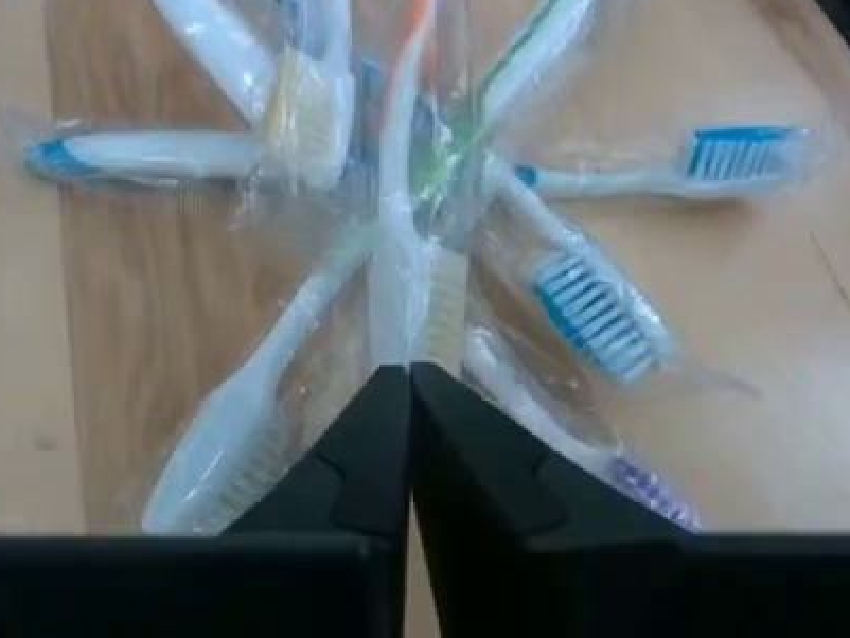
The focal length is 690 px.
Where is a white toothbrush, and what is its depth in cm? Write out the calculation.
Pixel: (210, 30)
Opposite edges: (180, 42), (224, 5)
Size in pixels = sqrt((224 - 180)^2 + (42 - 5)^2) = 57 px
Actual size ≈ 1.3 cm
Depth = focal length * actual size / size in pixels = 690 * 1.3 / 57 = 15.7 cm
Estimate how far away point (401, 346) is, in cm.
12.3
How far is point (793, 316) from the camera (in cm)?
16.3
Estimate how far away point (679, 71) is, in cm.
19.6
